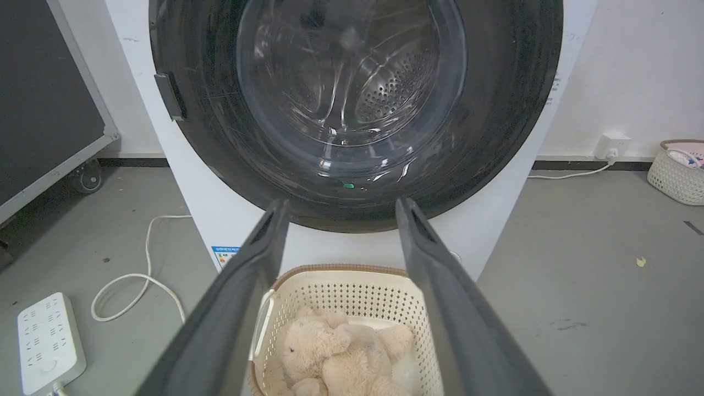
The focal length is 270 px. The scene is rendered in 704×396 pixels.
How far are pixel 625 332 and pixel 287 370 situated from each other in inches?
27.96

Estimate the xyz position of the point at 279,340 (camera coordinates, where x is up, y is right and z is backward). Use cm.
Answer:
(-25.2, -11.6, -45.2)

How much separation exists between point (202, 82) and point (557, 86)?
47.8 centimetres

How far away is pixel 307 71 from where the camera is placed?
38.9 cm

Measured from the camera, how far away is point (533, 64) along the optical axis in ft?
1.00

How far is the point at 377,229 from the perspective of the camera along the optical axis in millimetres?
460

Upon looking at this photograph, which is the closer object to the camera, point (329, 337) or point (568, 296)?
point (329, 337)

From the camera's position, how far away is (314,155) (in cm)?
46.4

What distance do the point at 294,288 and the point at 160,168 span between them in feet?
3.15

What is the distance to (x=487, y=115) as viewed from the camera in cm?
34.8

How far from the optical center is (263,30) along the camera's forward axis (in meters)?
0.35

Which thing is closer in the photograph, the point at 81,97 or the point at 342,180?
the point at 342,180

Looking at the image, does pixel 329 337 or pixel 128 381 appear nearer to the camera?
pixel 329 337

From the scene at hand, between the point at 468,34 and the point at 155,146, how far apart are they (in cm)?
117.5

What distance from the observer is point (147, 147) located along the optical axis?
1.06 meters

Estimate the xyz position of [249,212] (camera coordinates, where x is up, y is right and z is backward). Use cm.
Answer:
(-3.9, -18.5, -50.6)

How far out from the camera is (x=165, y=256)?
2.407 ft

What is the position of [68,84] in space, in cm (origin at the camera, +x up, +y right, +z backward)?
(35.5, -91.7, -83.5)

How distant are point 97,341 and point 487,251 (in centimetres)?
85.1

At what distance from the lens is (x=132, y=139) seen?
104.8 cm

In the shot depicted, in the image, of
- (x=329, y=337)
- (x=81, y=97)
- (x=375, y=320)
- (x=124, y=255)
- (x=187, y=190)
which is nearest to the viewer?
(x=329, y=337)

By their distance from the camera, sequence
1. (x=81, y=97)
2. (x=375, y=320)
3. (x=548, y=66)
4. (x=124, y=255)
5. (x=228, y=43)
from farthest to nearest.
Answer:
(x=81, y=97) → (x=124, y=255) → (x=375, y=320) → (x=228, y=43) → (x=548, y=66)

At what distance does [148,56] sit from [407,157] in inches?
15.38
